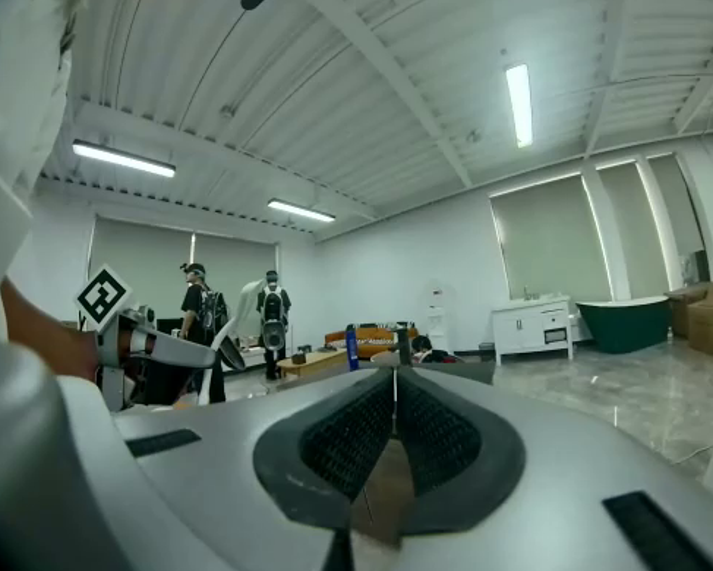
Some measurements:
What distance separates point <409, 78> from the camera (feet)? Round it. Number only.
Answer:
4
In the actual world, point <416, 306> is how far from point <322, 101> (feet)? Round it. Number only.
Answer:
11
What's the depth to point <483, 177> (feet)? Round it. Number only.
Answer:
9
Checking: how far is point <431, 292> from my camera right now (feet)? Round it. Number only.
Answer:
11
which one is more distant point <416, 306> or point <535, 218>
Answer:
point <416, 306>
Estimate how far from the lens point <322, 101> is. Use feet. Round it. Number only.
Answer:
5
